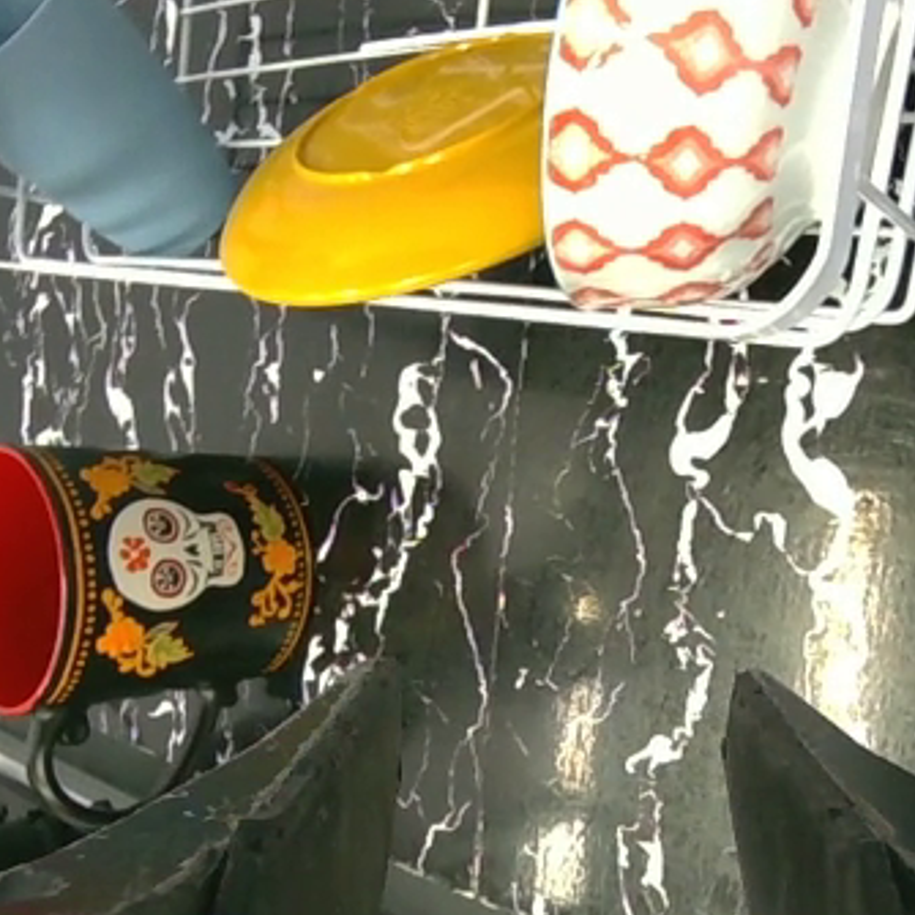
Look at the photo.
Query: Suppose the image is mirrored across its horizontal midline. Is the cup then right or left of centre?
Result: left
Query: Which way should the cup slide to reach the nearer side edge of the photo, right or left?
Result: left
